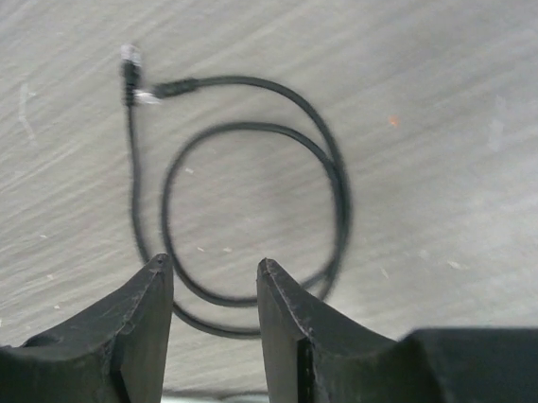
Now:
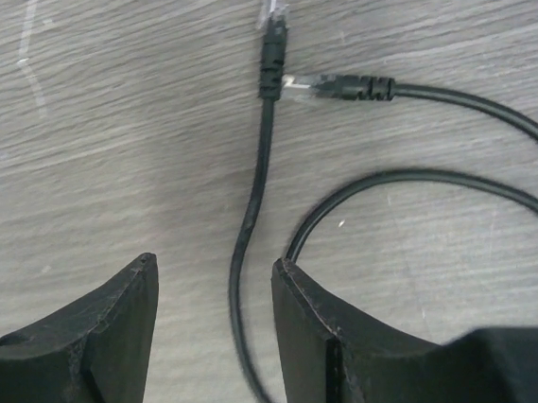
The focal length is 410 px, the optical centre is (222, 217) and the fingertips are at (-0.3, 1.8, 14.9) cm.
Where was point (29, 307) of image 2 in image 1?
[37, 263]
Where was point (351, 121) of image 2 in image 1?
[181, 108]
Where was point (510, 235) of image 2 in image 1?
[283, 155]
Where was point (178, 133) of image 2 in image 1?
[98, 138]
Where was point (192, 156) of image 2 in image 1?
[106, 149]
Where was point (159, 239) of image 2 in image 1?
[96, 204]
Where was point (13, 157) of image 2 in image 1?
[22, 171]
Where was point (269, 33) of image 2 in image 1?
[124, 70]
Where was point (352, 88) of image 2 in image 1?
[170, 89]
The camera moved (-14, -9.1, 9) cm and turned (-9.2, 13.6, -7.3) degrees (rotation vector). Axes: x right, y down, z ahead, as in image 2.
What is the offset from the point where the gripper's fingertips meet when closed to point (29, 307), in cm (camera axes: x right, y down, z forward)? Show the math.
Match in image 1: (37, 263)
Lens distortion: small
Corrected for the turn = (37, 263) rotated by (9.2, -13.6, 7.3) degrees = (-98, 164)
Parallax in y = 164 - 307 = -143 px
Pixels from centre = 164 - 217 = -53 px
Depth = (focal length × move down - pixels from centre × move ahead) / parallax = (410 × (-9.1) - (-53) × 9) / (-143) = (-3731 - (-477)) / (-143) = -3254 / (-143) = 22.8 cm
Right of the camera = (x - centre x) × depth / focal length = (29 - 222) × 22.8 / 410 = -10.7 cm
Down from the camera = (y - centre y) × depth / focal length = (307 - 217) × 22.8 / 410 = 5.0 cm
Offset = (right, down, depth) - fingertips = (-10.7, 5.0, 22.8) - (-0.3, 1.8, 14.9) = (-10.4, 3.2, 7.9) cm
Between the fingers? no
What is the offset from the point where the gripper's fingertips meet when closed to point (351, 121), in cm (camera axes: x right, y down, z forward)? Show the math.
Match in image 1: (181, 108)
Lens distortion: small
Corrected for the turn = (181, 108) rotated by (9.2, -13.6, 7.3) degrees = (93, 14)
Parallax in x = 93 - 351 = -258 px
Pixels from centre = 93 - 222 = -129 px
Depth = (focal length × move right - pixels from centre × move ahead) / parallax = (410 × (-14) - (-129) × 9) / (-258) = (-5740 - (-1161)) / (-258) = -4579 / (-258) = 17.7 cm
Right of the camera = (x - centre x) × depth / focal length = (351 - 222) × 17.7 / 410 = 5.6 cm
Down from the camera = (y - centre y) × depth / focal length = (121 - 217) × 17.7 / 410 = -4.1 cm
Offset = (right, down, depth) - fingertips = (5.6, -4.1, 17.7) - (-0.3, 1.8, 14.9) = (5.9, -5.9, 2.8) cm
Between the fingers? no
